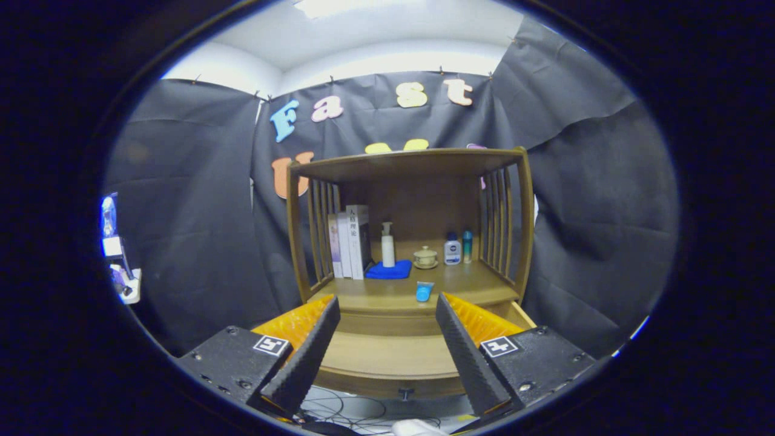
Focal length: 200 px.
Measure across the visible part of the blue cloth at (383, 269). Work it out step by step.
True size ≈ 14.7 cm
Edge pixels: (367, 271), (411, 268)
Apparent size = √((411 - 367)² + (271 - 268)²) = 44 px
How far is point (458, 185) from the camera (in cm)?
70.9
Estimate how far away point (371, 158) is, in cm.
39.0
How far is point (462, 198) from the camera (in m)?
0.71
